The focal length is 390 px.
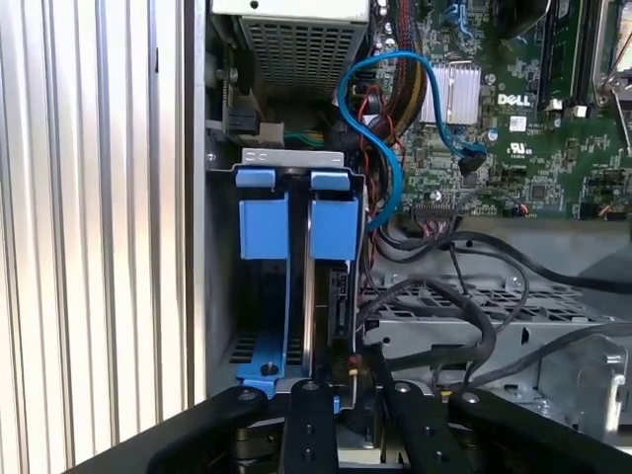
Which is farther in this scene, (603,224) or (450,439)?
(603,224)

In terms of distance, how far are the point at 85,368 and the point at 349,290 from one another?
0.864ft

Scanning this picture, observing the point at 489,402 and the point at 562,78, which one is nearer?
the point at 489,402

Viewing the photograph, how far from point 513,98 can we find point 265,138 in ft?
0.703

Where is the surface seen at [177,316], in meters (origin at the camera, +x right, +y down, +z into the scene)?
(-0.115, 0.062, 0.326)

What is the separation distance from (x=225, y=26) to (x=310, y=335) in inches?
5.54

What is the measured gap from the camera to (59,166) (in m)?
0.306

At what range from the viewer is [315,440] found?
8.8 centimetres

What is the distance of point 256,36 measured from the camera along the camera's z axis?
0.557 feet

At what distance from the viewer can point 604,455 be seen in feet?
0.261

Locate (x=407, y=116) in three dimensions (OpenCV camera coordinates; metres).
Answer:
(0.058, -0.079, 0.245)

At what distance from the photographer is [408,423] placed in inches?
3.79

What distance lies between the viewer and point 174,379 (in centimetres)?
32.9

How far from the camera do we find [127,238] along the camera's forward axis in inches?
12.47

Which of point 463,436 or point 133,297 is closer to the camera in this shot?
point 463,436

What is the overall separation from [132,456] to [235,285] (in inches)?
7.17

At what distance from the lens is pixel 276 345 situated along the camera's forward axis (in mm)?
248
